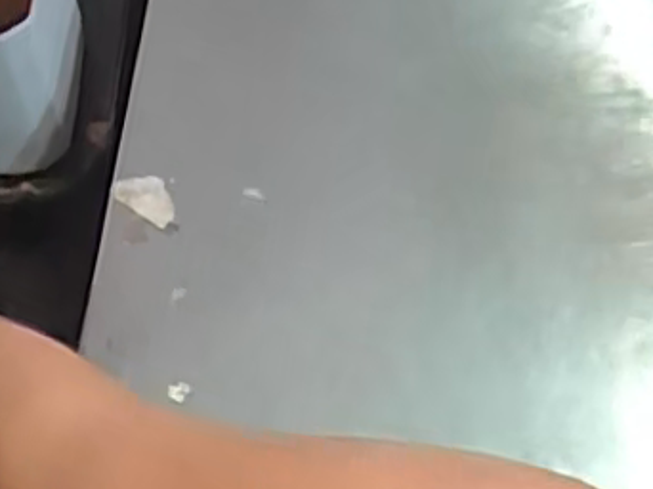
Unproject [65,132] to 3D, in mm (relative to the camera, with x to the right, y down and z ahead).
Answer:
(-131, -56, 551)

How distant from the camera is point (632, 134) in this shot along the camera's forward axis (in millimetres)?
390

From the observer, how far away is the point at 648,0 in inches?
16.46

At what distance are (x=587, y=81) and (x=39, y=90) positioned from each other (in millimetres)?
253

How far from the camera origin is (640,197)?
1.245 feet

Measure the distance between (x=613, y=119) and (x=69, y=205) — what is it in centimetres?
26.2

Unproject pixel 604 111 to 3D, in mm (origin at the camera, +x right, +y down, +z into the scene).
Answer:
(98, -47, 396)

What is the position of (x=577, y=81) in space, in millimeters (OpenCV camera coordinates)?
(90, -59, 401)

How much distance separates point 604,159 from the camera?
39.0 cm

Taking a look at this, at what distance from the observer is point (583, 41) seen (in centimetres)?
40.7

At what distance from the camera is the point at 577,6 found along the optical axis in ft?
1.356

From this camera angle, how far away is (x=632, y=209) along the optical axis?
37.7 cm

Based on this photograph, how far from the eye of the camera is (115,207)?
0.379m

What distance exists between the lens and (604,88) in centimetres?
40.1
